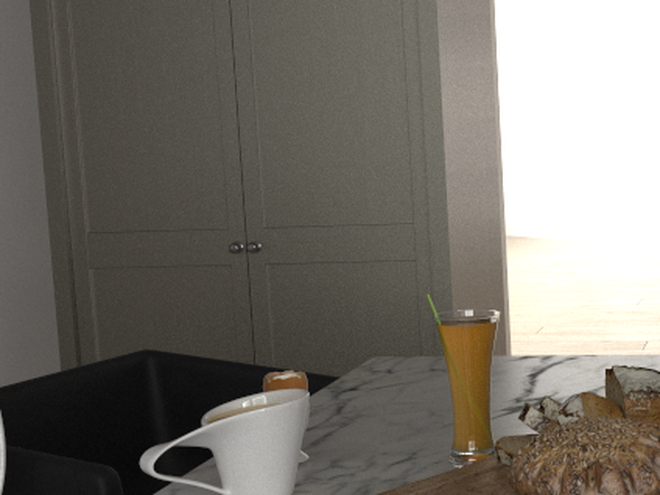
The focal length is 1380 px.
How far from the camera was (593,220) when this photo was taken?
9.43 m

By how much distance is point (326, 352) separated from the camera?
345cm

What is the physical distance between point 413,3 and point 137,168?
0.83m

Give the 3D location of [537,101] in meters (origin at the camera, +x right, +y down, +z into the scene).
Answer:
(1.48, -1.04, 9.78)

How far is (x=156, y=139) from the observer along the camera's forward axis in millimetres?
3532

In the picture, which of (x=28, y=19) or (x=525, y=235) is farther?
(x=525, y=235)

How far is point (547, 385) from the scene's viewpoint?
1.87 m

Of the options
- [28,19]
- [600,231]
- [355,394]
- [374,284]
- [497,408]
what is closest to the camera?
[497,408]

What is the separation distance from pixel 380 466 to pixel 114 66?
2234 mm

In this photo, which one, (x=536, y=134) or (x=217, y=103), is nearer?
(x=217, y=103)

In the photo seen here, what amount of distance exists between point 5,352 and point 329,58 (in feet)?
5.19

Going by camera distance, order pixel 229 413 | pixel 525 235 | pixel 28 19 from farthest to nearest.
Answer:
pixel 525 235 → pixel 28 19 → pixel 229 413

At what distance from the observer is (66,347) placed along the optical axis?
3647 millimetres

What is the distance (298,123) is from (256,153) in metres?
0.13

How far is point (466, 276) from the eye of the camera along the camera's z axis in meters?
3.43

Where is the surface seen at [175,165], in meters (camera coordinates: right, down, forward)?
(-0.38, -0.20, 3.52)

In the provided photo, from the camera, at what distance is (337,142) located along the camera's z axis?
11.1 ft

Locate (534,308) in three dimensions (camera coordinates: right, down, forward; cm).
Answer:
(97, 29, 646)

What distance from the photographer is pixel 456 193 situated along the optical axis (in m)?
3.36

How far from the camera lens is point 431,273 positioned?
3326 millimetres

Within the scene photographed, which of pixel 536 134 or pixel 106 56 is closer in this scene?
pixel 106 56

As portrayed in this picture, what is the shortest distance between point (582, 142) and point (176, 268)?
20.7 ft

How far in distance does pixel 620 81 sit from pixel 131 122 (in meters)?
6.09
